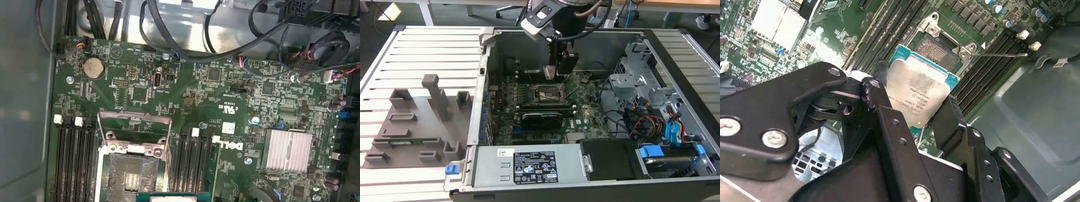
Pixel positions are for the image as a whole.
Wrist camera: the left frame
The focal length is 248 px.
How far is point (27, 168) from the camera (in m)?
0.224
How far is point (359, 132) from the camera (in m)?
0.240
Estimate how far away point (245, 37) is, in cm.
26.9
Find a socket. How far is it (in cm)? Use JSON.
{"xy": [127, 180], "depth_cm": 26.4}
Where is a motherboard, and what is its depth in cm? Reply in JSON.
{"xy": [210, 104], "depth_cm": 26.1}
